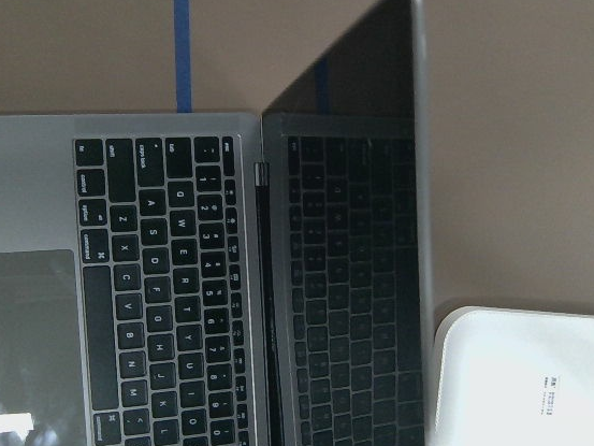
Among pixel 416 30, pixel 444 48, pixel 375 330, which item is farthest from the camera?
pixel 444 48

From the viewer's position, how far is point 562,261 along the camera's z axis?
0.379 m

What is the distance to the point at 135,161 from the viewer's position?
1.035 feet

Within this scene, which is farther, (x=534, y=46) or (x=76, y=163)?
(x=534, y=46)

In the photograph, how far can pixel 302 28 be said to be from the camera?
339mm

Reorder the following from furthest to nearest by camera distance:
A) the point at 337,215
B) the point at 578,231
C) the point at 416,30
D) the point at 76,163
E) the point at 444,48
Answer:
the point at 578,231 > the point at 444,48 > the point at 76,163 > the point at 337,215 > the point at 416,30

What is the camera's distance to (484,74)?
0.364m

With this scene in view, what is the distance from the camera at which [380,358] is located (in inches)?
7.36

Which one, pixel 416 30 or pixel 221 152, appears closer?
pixel 416 30

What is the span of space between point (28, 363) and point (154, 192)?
0.133m

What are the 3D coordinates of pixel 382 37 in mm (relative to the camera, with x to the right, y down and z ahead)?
(27, -58, 156)

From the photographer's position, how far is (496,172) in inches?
14.47

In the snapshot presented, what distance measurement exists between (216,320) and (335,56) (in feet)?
0.637

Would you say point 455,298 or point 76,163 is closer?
point 76,163

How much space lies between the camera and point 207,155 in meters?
0.323

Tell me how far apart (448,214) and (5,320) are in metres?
0.303

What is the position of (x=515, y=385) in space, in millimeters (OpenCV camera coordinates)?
(158, 118, 365)

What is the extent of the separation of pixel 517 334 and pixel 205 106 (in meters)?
0.273

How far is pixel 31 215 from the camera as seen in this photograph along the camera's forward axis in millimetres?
305

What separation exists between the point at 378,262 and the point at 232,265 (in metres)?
0.166

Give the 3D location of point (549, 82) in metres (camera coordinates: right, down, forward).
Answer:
(0.185, -0.103, 0.373)

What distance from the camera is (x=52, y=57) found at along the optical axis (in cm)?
31.1

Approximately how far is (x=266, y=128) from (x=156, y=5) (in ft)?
0.353
